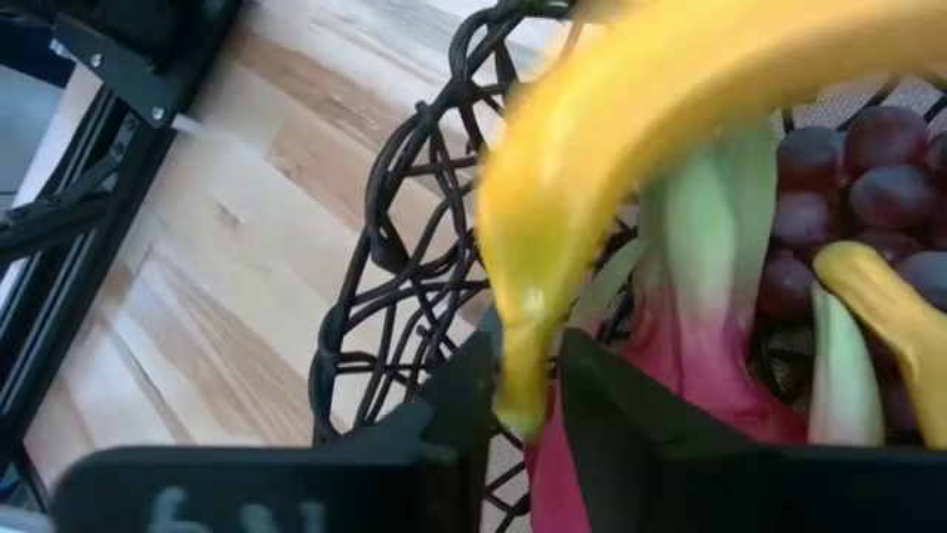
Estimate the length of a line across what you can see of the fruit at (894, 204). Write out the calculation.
Real size ≈ 1.7 cm
Opposite edges: (894, 166), (894, 228)
Apparent size = 228 - 166 = 62 px
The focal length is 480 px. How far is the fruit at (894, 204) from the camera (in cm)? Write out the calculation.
Distance from the camera = focal length × real size / apparent size = 480 × 1.7 / 62 = 13.2 cm
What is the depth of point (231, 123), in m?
0.349
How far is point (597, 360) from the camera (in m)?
0.087
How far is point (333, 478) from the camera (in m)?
0.034
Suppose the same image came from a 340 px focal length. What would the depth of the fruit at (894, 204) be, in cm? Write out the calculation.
Distance from the camera = focal length × real size / apparent size = 340 × 1.7 / 62 = 9.3 cm
